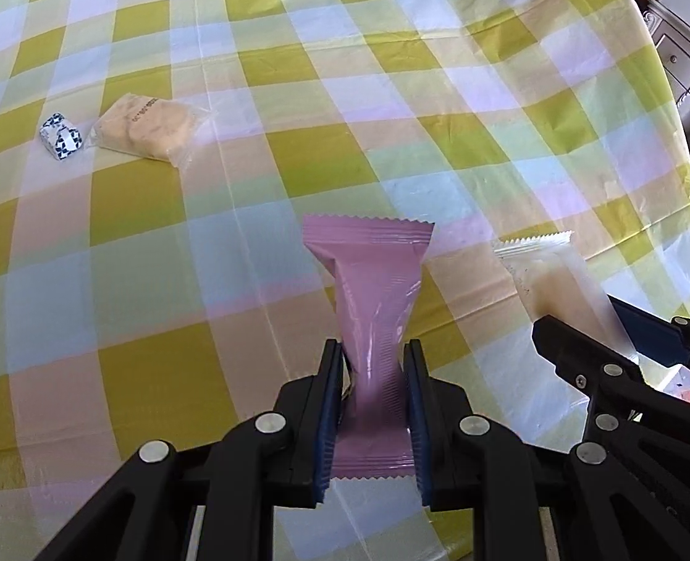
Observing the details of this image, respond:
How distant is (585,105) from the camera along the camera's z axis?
26.5 cm

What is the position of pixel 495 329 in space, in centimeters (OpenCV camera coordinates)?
(7.8, 2.6, 18.7)

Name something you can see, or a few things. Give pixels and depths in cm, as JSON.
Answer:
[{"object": "pink snack bar", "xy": [375, 317], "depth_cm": 10.0}, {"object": "yellow cake pack", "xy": [149, 126], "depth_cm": 18.8}, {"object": "small blue-white packet", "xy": [60, 136], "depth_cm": 17.7}, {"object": "checked counter", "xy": [309, 64], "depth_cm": 26.7}]

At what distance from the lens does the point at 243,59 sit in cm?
25.9

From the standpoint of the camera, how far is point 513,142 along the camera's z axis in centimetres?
26.6

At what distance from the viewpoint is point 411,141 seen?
24.3 cm

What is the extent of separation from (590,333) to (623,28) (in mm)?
306

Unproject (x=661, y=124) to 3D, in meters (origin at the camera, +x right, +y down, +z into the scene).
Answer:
(0.277, -0.134, 0.226)

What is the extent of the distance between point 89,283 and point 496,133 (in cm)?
29.3

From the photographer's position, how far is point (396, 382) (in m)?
0.100

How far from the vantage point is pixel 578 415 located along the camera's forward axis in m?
0.170

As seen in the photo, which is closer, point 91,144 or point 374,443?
point 374,443

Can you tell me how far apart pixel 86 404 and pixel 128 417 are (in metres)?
0.022

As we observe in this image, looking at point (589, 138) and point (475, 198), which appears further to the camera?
point (589, 138)

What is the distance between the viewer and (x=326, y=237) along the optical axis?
0.107 metres

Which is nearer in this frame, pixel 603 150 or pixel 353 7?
pixel 603 150

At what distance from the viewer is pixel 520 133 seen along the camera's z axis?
27.2cm

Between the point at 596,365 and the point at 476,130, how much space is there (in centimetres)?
21.2
